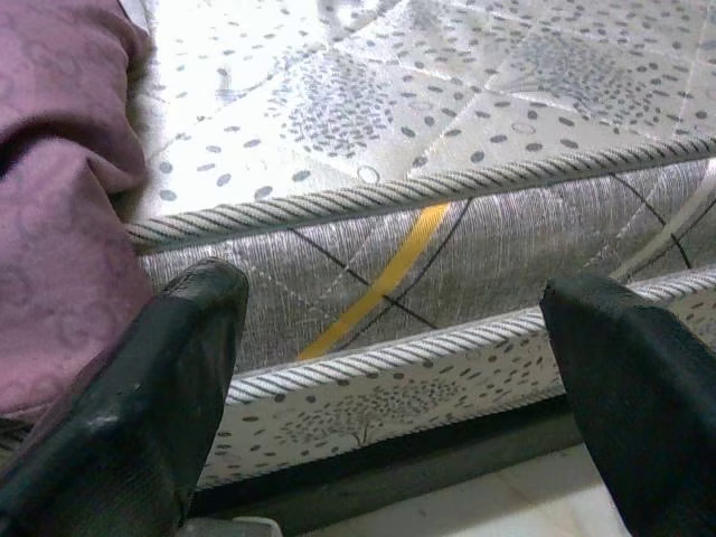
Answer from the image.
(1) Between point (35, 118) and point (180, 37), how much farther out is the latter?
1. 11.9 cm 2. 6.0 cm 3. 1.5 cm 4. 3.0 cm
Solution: 1
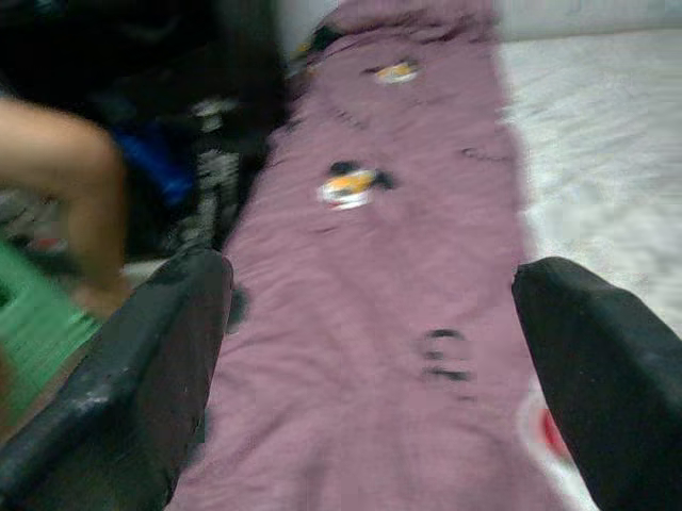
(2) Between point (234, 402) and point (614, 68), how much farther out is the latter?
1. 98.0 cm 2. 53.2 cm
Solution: 2
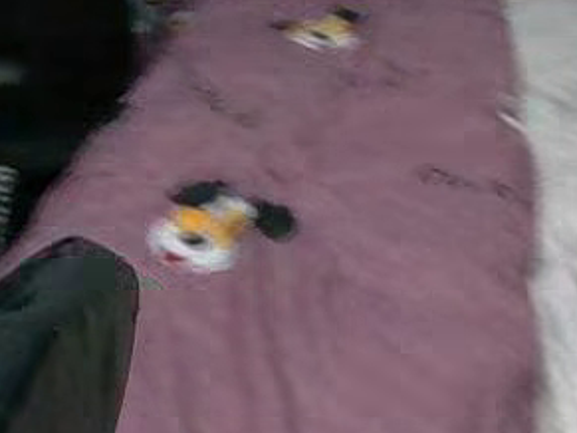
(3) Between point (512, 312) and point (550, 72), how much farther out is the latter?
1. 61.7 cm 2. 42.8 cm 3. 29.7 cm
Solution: 2
